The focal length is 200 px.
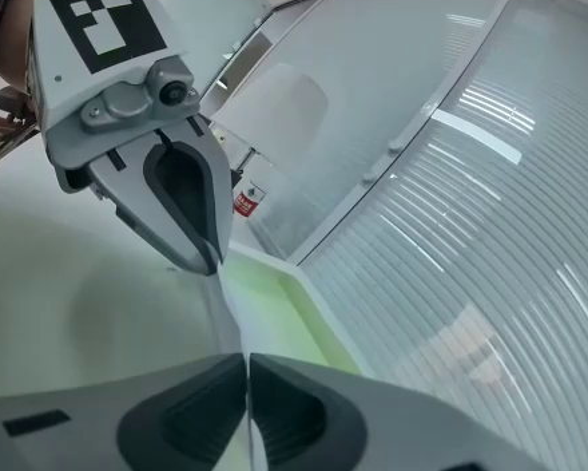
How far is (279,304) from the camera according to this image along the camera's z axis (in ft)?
1.101

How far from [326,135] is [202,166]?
21.17 inches

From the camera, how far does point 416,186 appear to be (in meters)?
0.405

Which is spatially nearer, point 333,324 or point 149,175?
point 149,175

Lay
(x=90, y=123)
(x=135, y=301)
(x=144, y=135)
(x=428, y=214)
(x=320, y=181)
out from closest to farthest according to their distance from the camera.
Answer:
(x=90, y=123) → (x=144, y=135) → (x=135, y=301) → (x=428, y=214) → (x=320, y=181)

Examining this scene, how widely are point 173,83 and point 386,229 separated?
427mm

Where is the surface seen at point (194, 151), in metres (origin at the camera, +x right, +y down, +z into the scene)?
(-0.064, -0.057, 0.120)

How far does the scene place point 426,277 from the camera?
353mm

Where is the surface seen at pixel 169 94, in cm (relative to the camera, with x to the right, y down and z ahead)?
(-6.3, -8.0, 8.6)

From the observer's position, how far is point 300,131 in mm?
355

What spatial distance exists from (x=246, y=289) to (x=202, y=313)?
11.0 cm

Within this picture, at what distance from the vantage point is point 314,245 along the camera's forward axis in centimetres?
46.9

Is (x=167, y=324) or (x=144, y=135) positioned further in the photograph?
(x=167, y=324)

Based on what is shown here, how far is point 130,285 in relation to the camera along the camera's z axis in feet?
0.539

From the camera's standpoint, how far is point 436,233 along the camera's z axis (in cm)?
36.2

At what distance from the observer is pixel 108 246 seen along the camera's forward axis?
17.6cm

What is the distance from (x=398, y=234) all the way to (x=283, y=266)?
24.2cm

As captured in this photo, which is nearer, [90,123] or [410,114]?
[90,123]

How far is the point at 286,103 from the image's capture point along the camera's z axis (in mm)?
305

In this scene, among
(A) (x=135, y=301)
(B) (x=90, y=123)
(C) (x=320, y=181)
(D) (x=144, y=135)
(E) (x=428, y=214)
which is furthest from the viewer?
(C) (x=320, y=181)

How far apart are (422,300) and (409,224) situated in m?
0.147

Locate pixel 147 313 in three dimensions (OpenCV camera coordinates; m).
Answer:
(-0.143, 0.077, 0.157)

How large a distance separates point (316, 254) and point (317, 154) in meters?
0.296
